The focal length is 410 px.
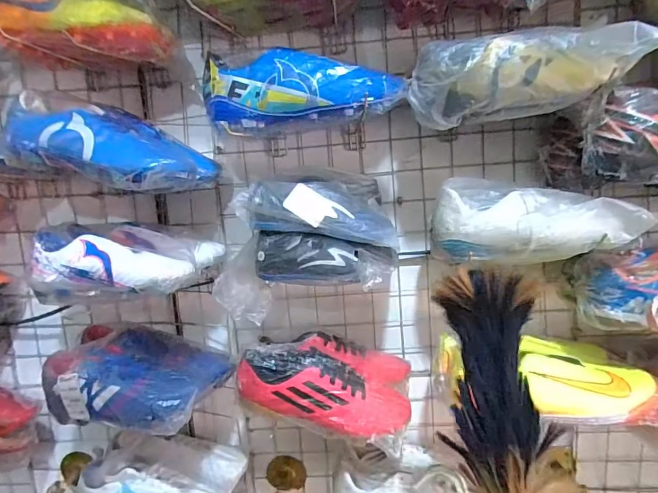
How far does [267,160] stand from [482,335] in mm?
474

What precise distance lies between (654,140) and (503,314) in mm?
336

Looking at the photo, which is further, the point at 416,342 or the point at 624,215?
the point at 416,342

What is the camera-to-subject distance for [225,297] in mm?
603

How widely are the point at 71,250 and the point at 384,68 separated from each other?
0.55 meters

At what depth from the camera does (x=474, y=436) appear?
1.055 ft

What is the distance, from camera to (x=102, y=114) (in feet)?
1.84

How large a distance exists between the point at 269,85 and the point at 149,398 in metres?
0.43

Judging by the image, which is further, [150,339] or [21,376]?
[21,376]

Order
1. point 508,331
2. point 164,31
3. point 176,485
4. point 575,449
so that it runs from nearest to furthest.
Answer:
point 508,331
point 164,31
point 176,485
point 575,449

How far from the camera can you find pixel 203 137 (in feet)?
2.31

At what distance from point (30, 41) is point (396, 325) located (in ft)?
2.23

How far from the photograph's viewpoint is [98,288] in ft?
1.82

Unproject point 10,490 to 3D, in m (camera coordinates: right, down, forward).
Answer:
(-0.642, 0.493, 0.833)

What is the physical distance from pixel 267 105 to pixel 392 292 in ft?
1.25

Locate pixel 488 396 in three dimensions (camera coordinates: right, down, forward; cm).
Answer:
(12.7, 12.0, 33.0)

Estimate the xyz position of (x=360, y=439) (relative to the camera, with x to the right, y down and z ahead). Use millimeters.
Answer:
(43, 265, 567)

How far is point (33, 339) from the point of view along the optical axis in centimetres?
78.6

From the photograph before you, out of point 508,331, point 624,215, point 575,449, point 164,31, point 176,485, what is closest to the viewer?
point 508,331

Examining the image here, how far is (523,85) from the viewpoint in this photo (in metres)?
0.50

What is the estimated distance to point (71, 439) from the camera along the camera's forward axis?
2.647ft

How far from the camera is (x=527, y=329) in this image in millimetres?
716

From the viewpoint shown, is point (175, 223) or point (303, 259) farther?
point (175, 223)
